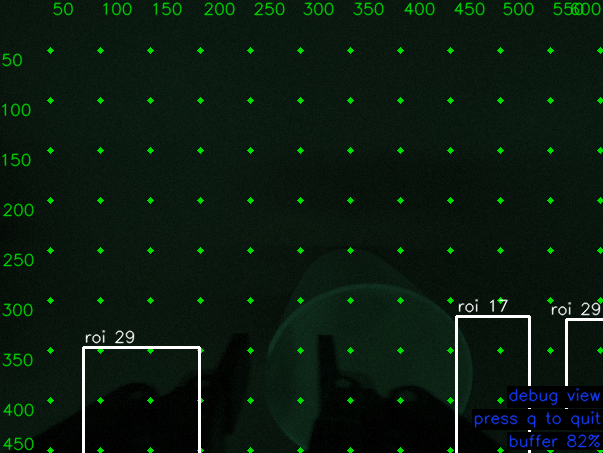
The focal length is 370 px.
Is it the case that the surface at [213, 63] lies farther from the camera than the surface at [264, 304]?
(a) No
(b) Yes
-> (a) No
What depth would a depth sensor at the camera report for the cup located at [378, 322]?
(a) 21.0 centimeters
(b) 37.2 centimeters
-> (a) 21.0 centimeters
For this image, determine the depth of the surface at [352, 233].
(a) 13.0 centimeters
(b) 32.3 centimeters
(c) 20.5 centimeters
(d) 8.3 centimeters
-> (c) 20.5 centimeters
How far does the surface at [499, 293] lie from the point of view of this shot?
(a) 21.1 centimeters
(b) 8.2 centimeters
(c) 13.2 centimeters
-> (a) 21.1 centimeters
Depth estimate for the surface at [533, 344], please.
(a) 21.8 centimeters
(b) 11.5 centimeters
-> (a) 21.8 centimeters
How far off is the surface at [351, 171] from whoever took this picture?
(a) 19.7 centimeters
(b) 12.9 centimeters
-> (a) 19.7 centimeters
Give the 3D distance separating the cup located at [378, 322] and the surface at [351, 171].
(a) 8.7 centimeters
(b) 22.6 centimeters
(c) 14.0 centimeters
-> (a) 8.7 centimeters
